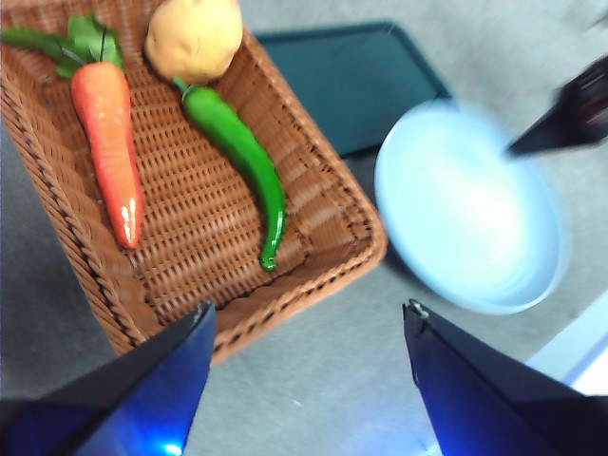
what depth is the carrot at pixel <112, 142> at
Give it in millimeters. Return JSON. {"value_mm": 300}
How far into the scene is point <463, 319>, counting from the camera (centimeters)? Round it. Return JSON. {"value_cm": 38}
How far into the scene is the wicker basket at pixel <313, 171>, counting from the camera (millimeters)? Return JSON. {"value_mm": 339}
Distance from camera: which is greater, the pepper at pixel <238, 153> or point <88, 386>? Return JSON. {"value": "pepper at pixel <238, 153>"}
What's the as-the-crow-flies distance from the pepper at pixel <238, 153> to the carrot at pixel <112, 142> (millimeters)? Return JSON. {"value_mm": 90}
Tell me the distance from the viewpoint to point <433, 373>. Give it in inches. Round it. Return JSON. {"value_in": 4}
